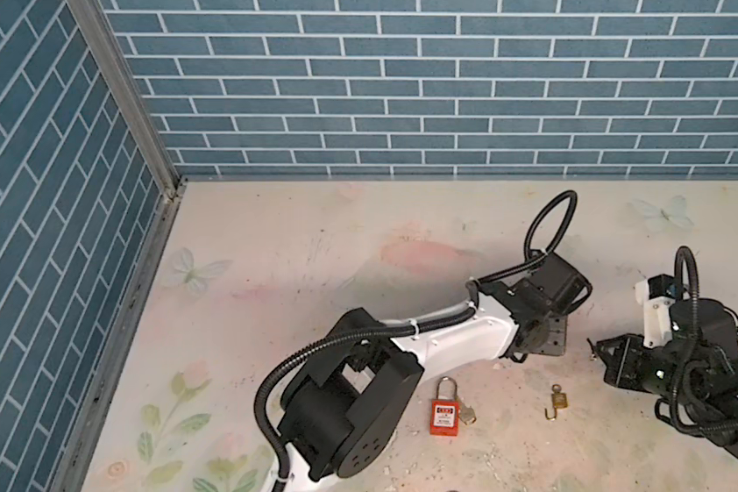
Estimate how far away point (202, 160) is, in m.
1.239
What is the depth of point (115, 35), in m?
1.031
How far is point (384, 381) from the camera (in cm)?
55.8
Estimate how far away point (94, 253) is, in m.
1.018
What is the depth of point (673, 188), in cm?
122.8
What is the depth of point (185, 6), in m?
0.992
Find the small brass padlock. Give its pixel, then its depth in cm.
(559, 399), 94.2 cm
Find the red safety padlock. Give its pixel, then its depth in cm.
(445, 412), 91.7 cm
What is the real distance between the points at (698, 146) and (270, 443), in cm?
97.5
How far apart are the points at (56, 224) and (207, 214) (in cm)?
29.0
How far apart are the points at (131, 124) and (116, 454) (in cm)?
56.6
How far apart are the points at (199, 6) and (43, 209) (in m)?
0.376
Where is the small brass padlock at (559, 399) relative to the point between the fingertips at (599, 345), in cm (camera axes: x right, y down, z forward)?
-4.4, 8.8, 6.0
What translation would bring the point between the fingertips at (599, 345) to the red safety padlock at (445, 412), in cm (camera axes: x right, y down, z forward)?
-21.0, 10.1, 3.5
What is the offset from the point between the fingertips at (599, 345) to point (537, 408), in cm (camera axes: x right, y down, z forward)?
-7.6, 10.1, 5.9
